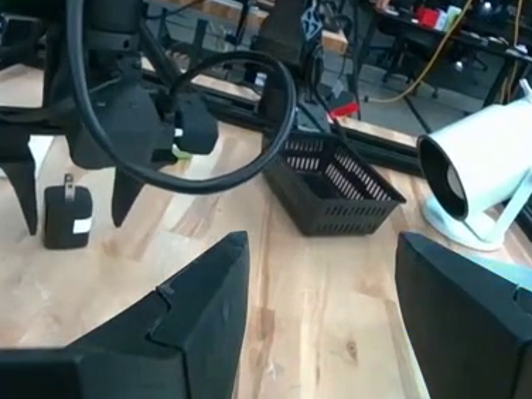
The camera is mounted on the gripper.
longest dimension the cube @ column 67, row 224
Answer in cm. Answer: approximately 5.6 cm
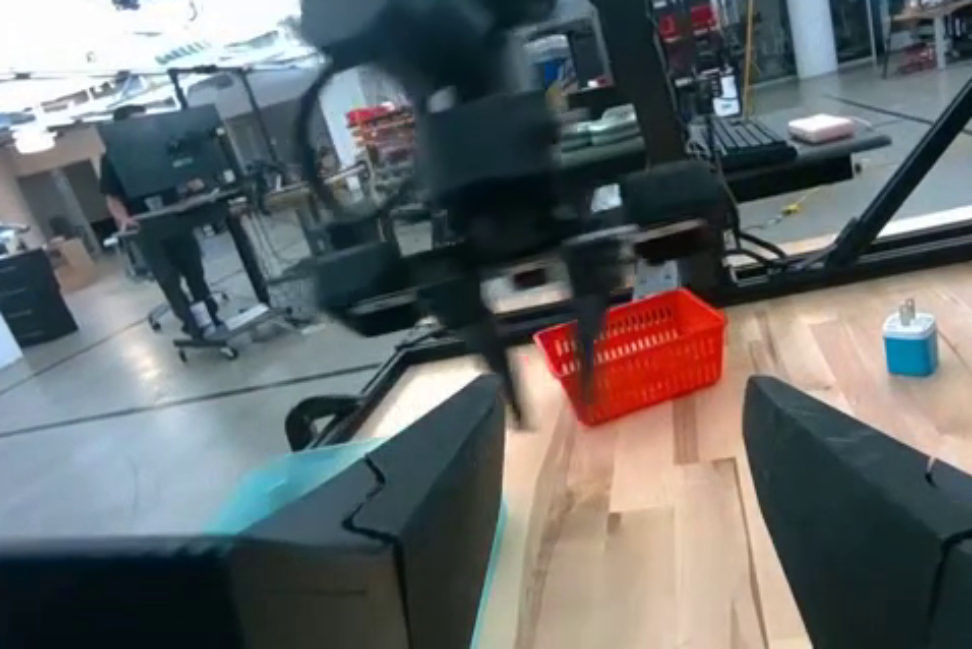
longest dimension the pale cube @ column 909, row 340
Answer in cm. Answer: approximately 6.0 cm
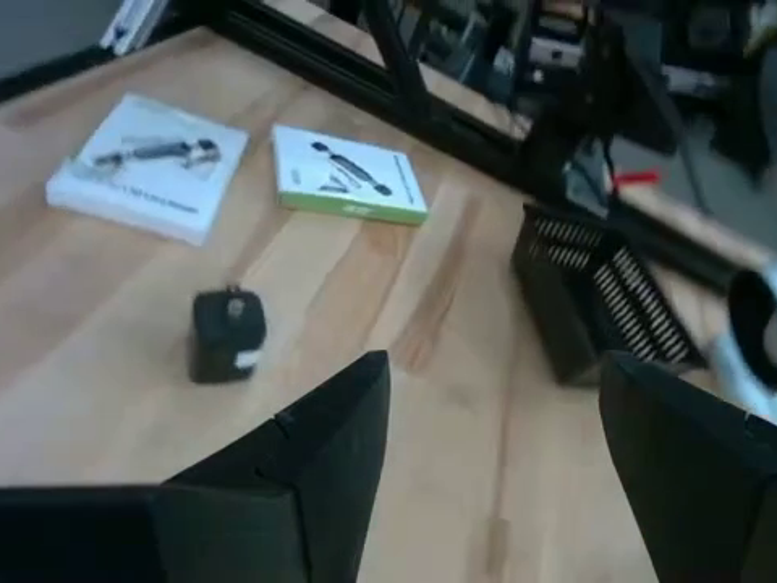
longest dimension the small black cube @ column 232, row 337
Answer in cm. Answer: approximately 4.8 cm
